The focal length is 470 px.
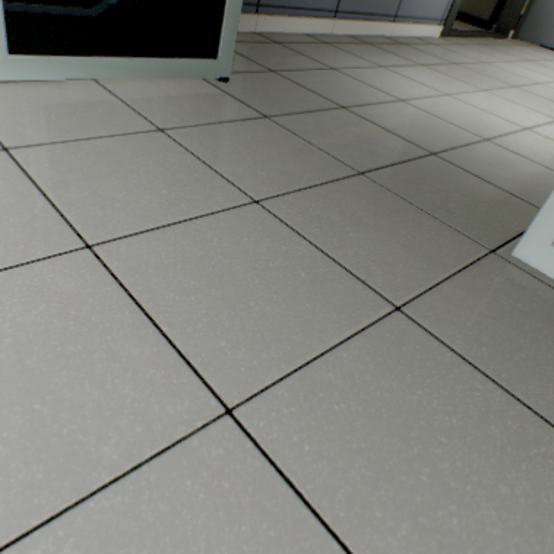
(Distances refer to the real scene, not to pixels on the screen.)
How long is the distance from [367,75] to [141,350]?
253cm

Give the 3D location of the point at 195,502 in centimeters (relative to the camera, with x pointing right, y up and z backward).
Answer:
(-11, -31, -64)

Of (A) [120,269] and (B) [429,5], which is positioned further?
(B) [429,5]

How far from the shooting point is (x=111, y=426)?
70 centimetres

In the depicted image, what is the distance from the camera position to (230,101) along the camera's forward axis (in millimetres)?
1935

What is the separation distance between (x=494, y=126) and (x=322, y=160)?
1.35 metres

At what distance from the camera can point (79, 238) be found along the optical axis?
1016 mm

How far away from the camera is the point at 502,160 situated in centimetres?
210

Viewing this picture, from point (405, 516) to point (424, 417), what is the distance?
199 millimetres

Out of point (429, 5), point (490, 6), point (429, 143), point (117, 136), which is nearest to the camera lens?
point (117, 136)

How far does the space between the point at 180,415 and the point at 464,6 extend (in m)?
7.07

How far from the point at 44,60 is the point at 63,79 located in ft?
0.31

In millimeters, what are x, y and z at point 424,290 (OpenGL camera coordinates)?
(358, -31, -1174)

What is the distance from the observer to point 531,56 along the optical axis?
16.5ft

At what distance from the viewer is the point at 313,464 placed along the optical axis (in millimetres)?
732

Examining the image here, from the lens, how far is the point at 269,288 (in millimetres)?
1038

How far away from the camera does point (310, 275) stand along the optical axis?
111 cm

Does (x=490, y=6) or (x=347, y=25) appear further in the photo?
(x=490, y=6)

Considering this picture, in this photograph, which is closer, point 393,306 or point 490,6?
point 393,306

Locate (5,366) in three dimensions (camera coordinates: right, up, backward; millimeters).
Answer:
(-438, -143, -728)

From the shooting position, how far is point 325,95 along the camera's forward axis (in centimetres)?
230

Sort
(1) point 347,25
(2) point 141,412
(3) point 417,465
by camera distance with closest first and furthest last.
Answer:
(2) point 141,412
(3) point 417,465
(1) point 347,25

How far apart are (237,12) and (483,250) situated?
142 cm
